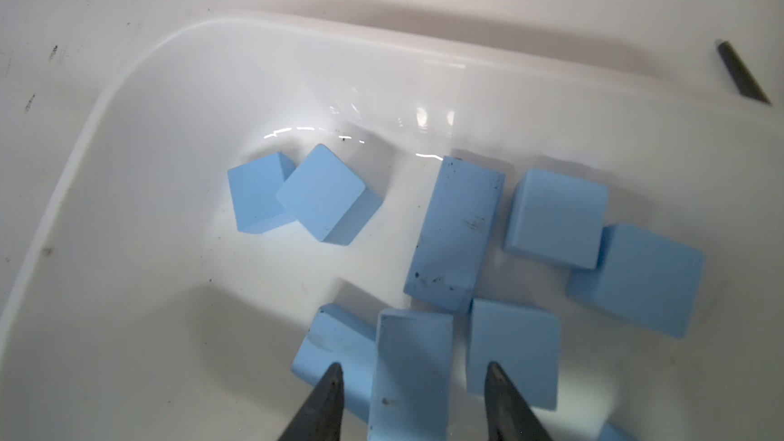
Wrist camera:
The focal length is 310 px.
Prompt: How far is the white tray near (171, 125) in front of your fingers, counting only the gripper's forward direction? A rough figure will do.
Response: 67 mm

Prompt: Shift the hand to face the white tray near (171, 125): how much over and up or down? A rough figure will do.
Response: Left by 105 mm, up by 58 mm

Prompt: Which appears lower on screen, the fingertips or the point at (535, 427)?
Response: The point at (535, 427)

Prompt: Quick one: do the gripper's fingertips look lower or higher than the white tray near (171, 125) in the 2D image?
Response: Lower

